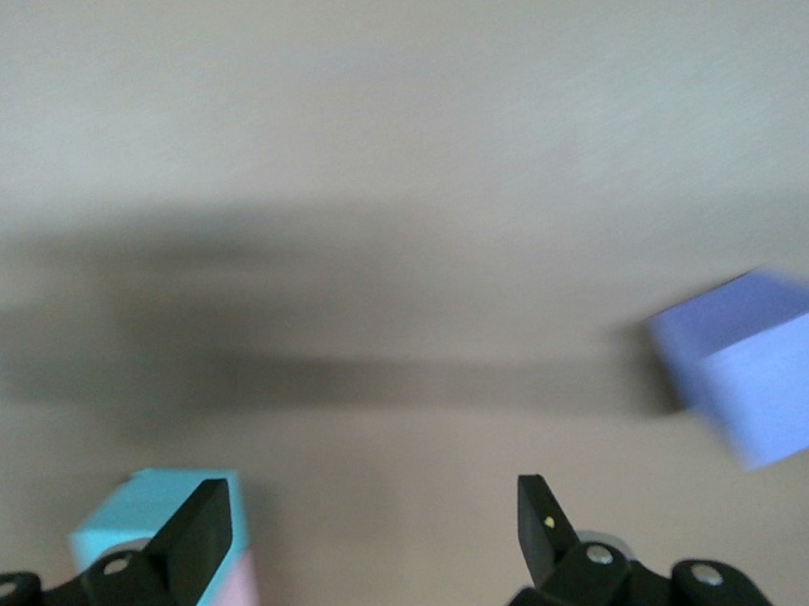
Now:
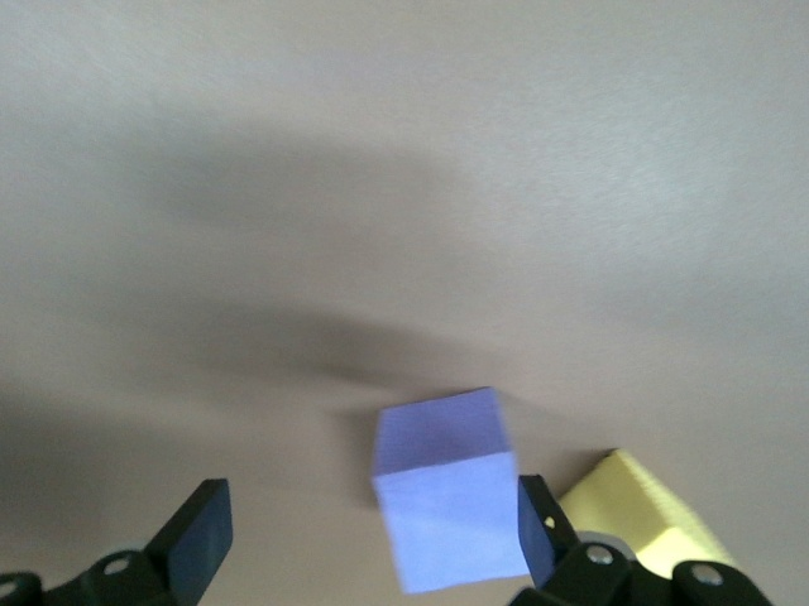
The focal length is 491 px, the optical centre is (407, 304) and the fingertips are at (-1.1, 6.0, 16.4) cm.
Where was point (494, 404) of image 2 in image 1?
[773, 281]
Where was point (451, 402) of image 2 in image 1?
[722, 291]
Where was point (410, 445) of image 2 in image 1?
[715, 329]
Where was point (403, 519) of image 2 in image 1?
[741, 393]
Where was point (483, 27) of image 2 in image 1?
out of view
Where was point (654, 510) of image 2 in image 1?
out of view
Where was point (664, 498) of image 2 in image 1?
out of view
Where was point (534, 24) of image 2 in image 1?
out of view
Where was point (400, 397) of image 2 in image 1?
[662, 303]
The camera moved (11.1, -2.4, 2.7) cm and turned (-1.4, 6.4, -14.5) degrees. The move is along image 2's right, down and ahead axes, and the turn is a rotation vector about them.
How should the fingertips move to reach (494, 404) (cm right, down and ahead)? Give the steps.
Same point in image 1: (773, 281)
Lens distortion: small
Without the rotation = (773, 281) rotated by (1.4, -6.4, 14.5) degrees = (690, 350)
Parallax in x = 690 - 494 = 196 px
Pixels from centre = 690 - 407 = 283 px
Depth = (focal length * move right - pixels from centre * move ahead) / parallax = (491 * 11.1 - 283 * 2.7) / 196 = (5450.1 - 764.1) / 196 = 4686 / 196 = 23.9 cm
Right of the camera = (x - centre x) * depth / focal length = (494 - 407) * 23.9 / 491 = 4.2 cm
Down from the camera = (y - centre y) * depth / focal length = (404 - 304) * 23.9 / 491 = 4.9 cm
From the fingertips = (right, down, depth) - fingertips = (4.2, 4.9, 23.9) - (-1.1, 6.0, 16.4) = (5.3, -1.1, 7.5) cm
Between the fingers? no
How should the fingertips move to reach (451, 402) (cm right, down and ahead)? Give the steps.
Same point in image 1: (722, 291)
Lens distortion: small
Without the rotation = (722, 291) rotated by (1.4, -6.4, 14.5) degrees = (645, 348)
Parallax in x = 645 - 451 = 194 px
Pixels from centre = 645 - 407 = 238 px
Depth = (focal length * move right - pixels from centre * move ahead) / parallax = (491 * 11.1 - 238 * 2.7) / 194 = (5450.1 - 642.6) / 194 = 4807.5 / 194 = 24.8 cm
Right of the camera = (x - centre x) * depth / focal length = (451 - 407) * 24.8 / 491 = 2.2 cm
Down from the camera = (y - centre y) * depth / focal length = (402 - 304) * 24.8 / 491 = 4.9 cm
From the fingertips = (right, down, depth) - fingertips = (2.2, 4.9, 24.8) - (-1.1, 6.0, 16.4) = (3.3, -1.1, 8.4) cm
Between the fingers? no
